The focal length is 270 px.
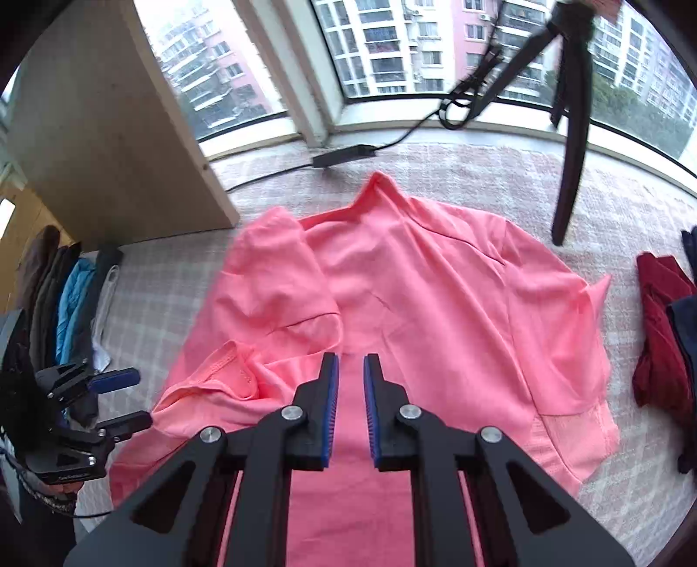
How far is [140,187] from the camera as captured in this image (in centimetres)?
20.7

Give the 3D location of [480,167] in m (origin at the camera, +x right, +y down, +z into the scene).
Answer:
(0.128, -0.121, 0.221)

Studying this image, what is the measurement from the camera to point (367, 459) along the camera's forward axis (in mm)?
152

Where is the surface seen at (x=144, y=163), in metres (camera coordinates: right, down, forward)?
(-0.198, -0.122, 0.179)

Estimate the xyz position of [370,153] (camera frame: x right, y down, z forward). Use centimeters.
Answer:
(2.0, -13.5, 23.8)

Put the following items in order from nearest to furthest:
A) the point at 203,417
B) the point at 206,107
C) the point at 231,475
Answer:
the point at 231,475
the point at 203,417
the point at 206,107

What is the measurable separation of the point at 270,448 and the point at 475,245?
183 millimetres

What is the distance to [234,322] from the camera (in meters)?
0.193

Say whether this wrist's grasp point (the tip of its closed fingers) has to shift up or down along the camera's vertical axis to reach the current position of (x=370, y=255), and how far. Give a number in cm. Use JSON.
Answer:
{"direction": "up", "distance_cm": 6.2}

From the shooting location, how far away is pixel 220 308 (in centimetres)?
19.8

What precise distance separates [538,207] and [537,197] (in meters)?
0.013

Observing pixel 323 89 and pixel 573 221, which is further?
pixel 323 89

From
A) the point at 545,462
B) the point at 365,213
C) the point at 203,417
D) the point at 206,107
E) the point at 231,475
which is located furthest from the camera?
the point at 206,107

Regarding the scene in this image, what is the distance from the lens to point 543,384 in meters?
0.134

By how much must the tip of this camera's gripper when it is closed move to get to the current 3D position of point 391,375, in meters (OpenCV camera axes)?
(0.026, 0.019, 0.038)

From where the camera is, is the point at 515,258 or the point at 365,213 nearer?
the point at 515,258

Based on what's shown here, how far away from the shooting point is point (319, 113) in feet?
0.768

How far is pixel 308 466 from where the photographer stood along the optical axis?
0.062m

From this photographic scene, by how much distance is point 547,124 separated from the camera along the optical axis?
0.201m

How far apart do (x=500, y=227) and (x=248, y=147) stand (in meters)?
0.314

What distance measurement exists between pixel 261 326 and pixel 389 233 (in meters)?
0.118

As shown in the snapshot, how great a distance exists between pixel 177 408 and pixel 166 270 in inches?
7.50

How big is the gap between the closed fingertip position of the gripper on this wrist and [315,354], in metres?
0.055

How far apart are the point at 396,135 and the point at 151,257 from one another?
0.352 meters

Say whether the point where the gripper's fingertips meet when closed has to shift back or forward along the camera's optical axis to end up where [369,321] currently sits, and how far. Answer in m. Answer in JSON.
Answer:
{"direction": "forward", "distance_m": 0.054}

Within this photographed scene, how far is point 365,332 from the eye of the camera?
181mm
